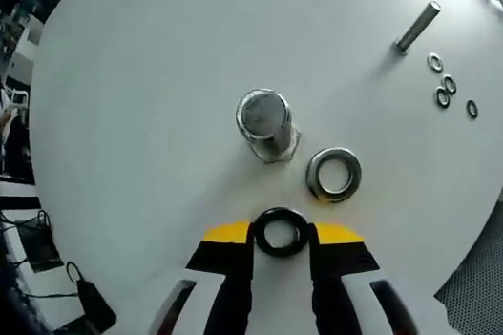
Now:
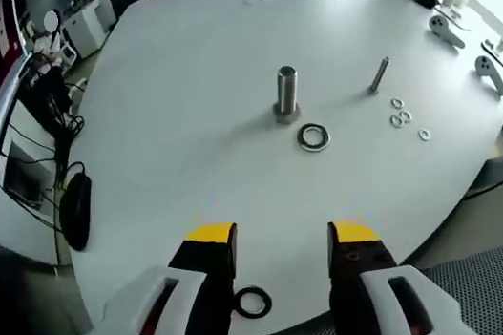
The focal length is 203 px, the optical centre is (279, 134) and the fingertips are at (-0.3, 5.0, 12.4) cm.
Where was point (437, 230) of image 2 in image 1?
[484, 229]
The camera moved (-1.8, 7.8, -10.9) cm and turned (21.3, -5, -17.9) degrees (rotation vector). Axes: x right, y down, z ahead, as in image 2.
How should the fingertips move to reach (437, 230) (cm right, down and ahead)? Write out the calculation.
Same point in image 1: (484, 229)
Lens distortion: too large to triangulate
Depth ≈ 15.6 cm
Right of the camera ≈ 17.9 cm
Down from the camera ≈ 10.8 cm
From the fingertips = (right, down, depth) - fingertips = (17.9, 10.8, 15.6) - (-0.3, 5.0, 12.4) = (18.2, 5.8, 3.2) cm
Would the fingertips close on that exact spot? no
